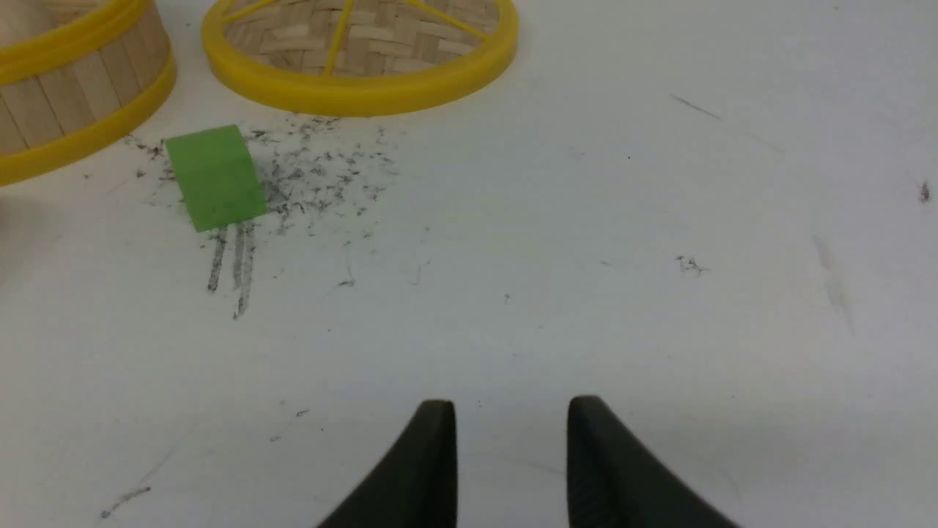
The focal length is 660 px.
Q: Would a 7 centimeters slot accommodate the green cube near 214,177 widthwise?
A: Yes.
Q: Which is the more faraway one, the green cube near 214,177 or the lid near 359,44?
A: My answer is the lid.
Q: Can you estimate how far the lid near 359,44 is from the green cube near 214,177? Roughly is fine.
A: It comes to 15 centimeters.
